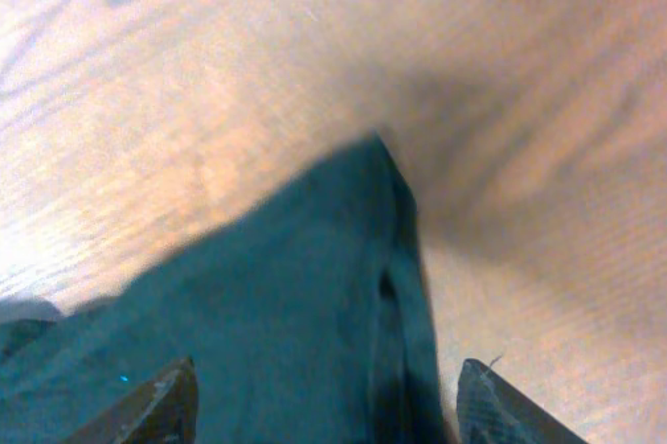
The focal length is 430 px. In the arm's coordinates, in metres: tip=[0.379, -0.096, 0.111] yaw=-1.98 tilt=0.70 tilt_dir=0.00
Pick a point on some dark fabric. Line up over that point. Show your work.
Dark fabric: pixel (286, 301)
Spot straight below the gripper: (407, 356)
Gap right in the picture ~ -0.064 m
Gap up in the picture ~ 0.026 m
Picture right, in the arm's axes = (cos(yaw), sin(yaw)) = (cos(-1.98), sin(-1.98)) = (-0.398, -0.917)
Picture up, in the arm's axes = (-sin(yaw), cos(yaw)) = (0.917, -0.398)
Move = gap right * picture right + gap up * picture up = -0.064 * (-0.398, -0.917) + 0.026 * (0.917, -0.398) = (0.049, 0.048) m
New position = tip + move = (0.379, -0.096) + (0.049, 0.048) = (0.428, -0.048) m
Distance to move = sqrt(0.049**2 + 0.048**2) = 0.069 m
Already lined up (within 0.02 m)? 0.069 >= 0.02, so no
